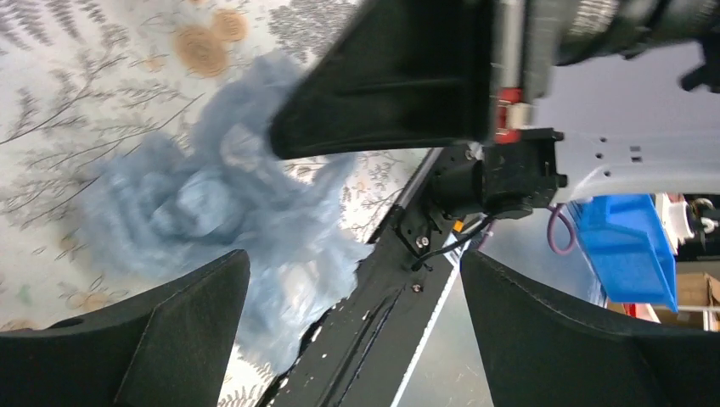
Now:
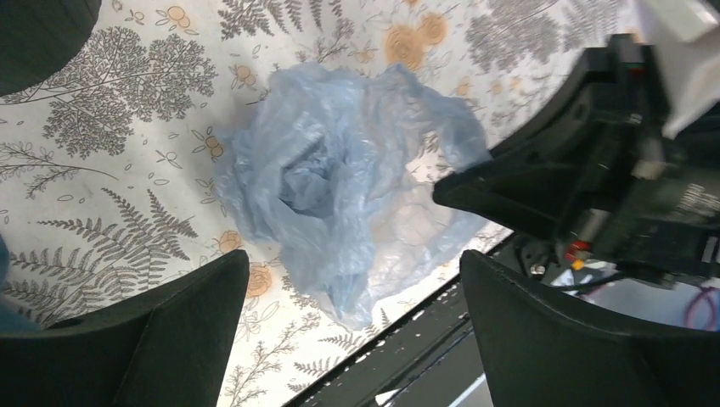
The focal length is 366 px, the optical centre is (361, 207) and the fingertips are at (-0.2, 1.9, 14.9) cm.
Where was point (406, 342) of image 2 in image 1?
[313, 370]
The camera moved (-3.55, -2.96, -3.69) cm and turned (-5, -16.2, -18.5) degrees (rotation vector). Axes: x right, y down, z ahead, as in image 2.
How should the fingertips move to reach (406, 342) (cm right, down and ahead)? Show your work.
Same point in image 1: (313, 370)
Lens distortion: small
Without the rotation = (313, 370) rotated by (5, 16.2, 18.5) degrees = (373, 325)
Shift in x = 373 - 406 = -33 px
Pixels from centre = 373 - 361 = 12 px
Depth = (focal length × move right - pixels from centre × move ahead) / shift = (366 × (-3.55) - 12 × (-3.69)) / (-33) = (-1299.3 - (-44.28)) / (-33) = -1255.02 / (-33) = 38.0 cm
Right of the camera = (x - centre x) × depth / focal length = (406 - 361) × 38.0 / 366 = 4.7 cm
Down from the camera = (y - centre y) × depth / focal length = (342 - 207) × 38.0 / 366 = 14.0 cm
Offset = (right, down, depth) - fingertips = (4.7, 14.0, 38.0) - (-0.2, 1.9, 14.9) = (4.9, 12.1, 23.1) cm
Would closing now pinch that exact spot? no
